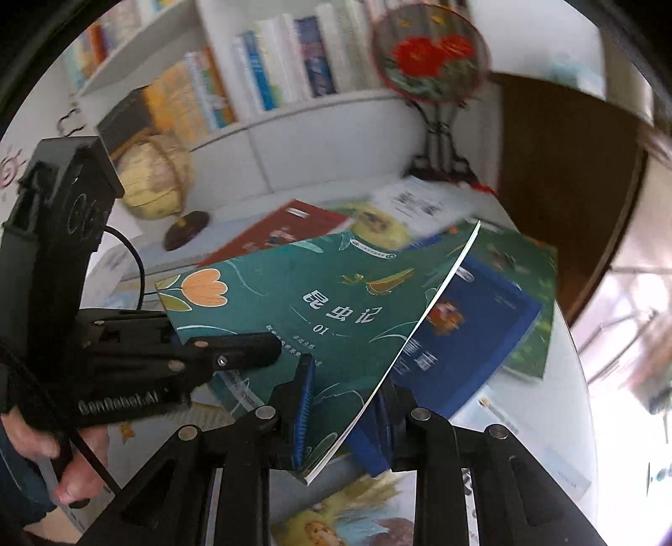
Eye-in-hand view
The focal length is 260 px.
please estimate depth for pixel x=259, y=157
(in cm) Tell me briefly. The depth of pixel x=259, y=157 is 49.2 centimeters.
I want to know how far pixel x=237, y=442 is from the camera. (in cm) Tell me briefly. Seen from the camera, pixel x=237, y=442 lies at a depth of 6.2 centimeters.
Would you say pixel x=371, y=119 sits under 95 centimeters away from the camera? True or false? true
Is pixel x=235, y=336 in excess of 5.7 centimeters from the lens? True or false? true
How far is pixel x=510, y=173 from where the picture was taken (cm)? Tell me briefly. Measured from the camera, pixel x=510, y=173 is 38.1 centimeters away.
